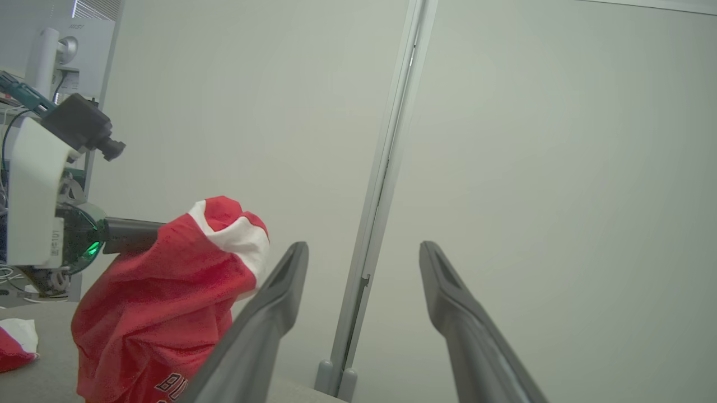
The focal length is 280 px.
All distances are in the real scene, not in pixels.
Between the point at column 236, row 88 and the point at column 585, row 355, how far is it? It's about 113 cm.
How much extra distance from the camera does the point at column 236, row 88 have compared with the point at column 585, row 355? Around 20 cm deeper.
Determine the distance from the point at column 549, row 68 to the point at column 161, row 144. My estimate is 110 cm.
